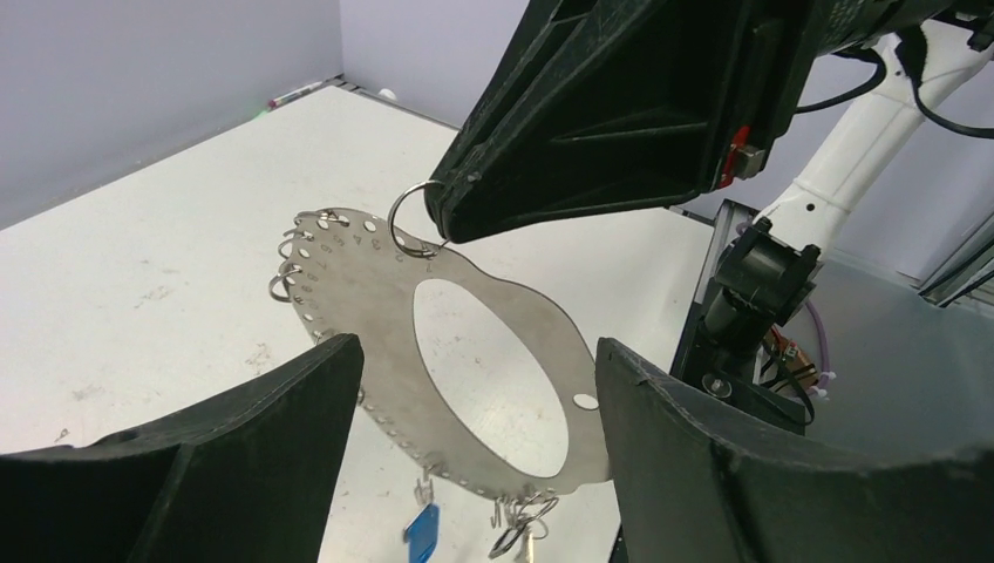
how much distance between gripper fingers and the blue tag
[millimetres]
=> The distance from the fingertips to the blue tag is 277 millimeters.
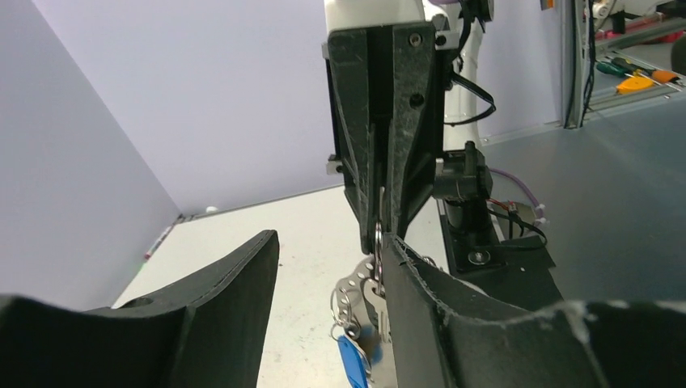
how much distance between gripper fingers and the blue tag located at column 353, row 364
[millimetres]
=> The distance from the fingertips to the blue tag located at column 353, row 364 is 81 millimeters.
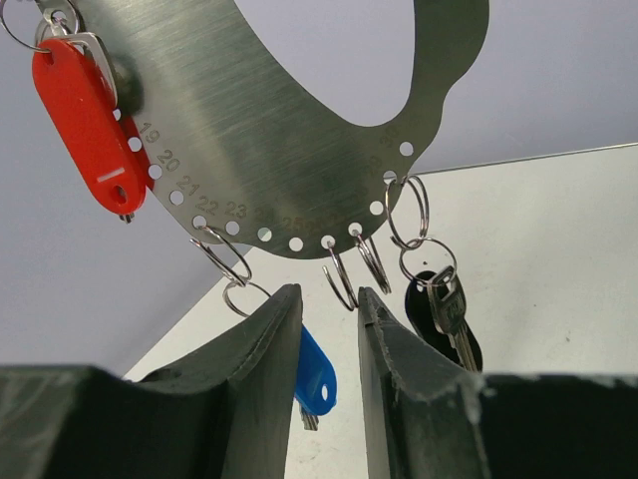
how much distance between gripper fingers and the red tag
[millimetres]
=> The distance from the fingertips to the red tag is 95 millimeters.
